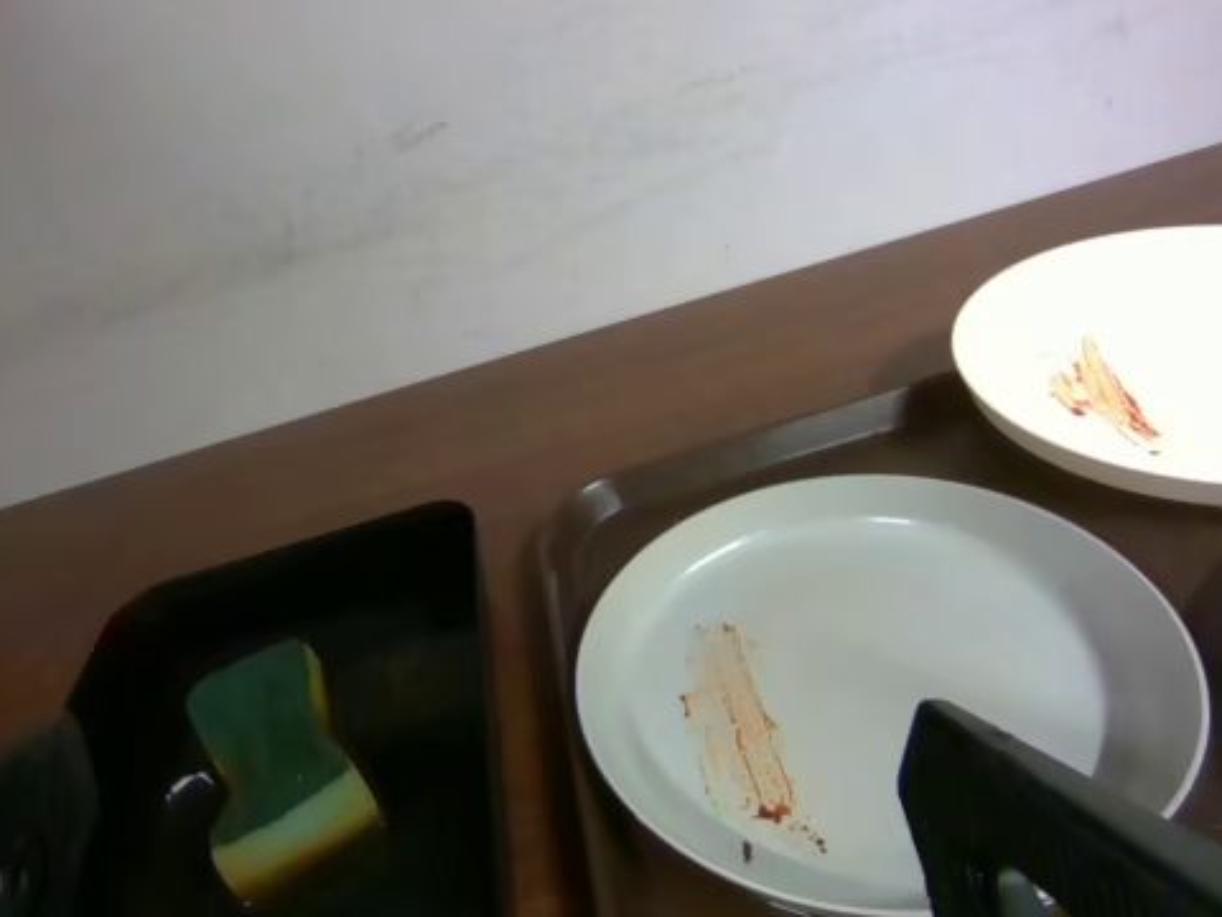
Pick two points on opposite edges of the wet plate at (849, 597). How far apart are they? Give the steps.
Real span ≈ 18.7 cm
Edge pixels: (615, 788), (1143, 579)
Apparent span = √((1143 − 615)² + (788 − 579)²) = 568 px
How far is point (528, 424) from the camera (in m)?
0.540
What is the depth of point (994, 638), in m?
0.285
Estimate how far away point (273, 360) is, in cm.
65.2
